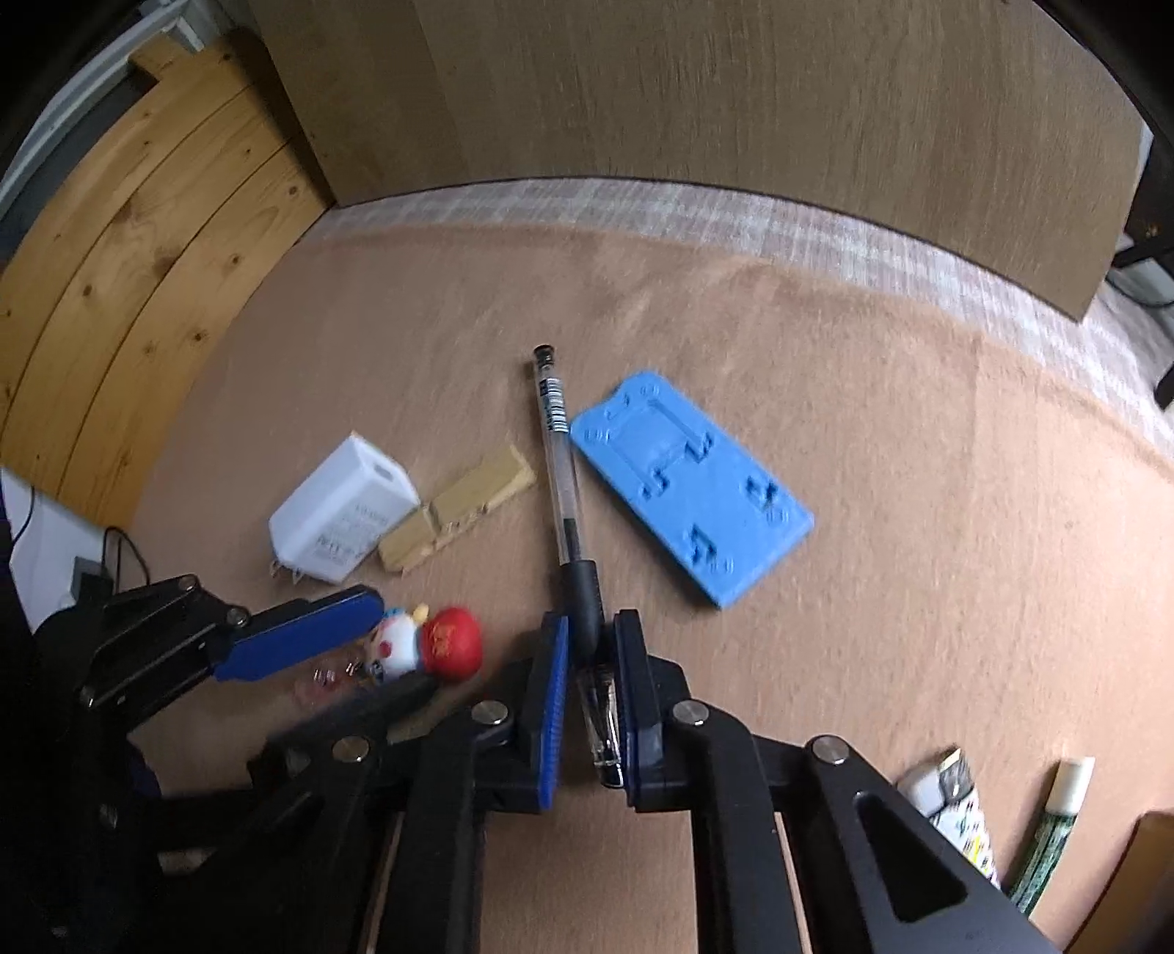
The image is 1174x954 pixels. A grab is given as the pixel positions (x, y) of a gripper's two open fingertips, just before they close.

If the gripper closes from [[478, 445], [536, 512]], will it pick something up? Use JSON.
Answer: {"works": true}

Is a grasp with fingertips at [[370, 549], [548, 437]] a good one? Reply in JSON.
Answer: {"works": false, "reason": "blocked"}

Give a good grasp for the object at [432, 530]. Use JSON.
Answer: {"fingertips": [[474, 448], [508, 539]]}

